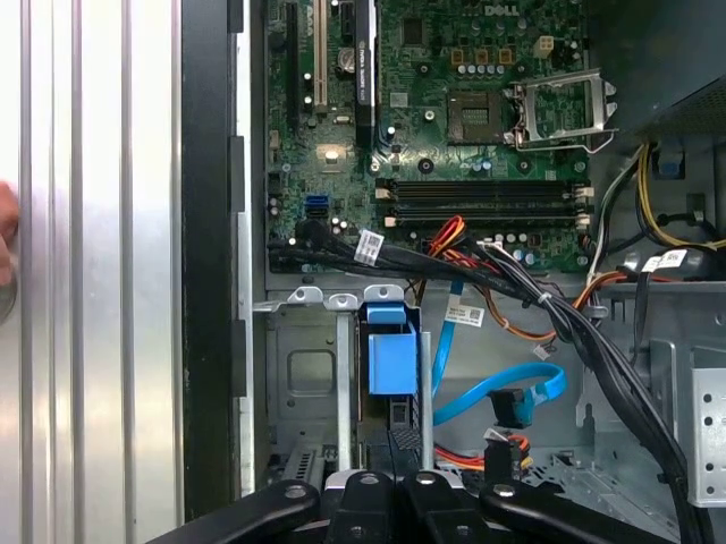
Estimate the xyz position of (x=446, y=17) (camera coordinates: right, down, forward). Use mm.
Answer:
(67, -201, 346)

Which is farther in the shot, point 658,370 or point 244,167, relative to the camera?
point 658,370

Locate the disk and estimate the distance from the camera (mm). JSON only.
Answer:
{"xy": [388, 360], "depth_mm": 198}

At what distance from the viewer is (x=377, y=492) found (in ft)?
0.354

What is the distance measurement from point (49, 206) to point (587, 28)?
1.467 ft

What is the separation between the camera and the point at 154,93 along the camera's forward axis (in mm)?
359

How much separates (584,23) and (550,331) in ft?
0.797

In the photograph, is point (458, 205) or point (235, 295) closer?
point (235, 295)

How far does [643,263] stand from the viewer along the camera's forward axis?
0.348 m

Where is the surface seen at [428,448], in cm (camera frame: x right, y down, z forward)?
(3.1, 7.9, 20.6)

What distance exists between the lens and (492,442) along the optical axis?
0.610 ft

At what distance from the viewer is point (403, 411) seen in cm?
20.2

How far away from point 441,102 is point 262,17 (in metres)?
0.152

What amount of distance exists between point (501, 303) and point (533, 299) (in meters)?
0.072

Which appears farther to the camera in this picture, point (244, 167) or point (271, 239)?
point (271, 239)

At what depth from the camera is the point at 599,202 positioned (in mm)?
351

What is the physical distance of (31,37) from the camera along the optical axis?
1.170 feet

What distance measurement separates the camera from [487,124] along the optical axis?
1.120 feet
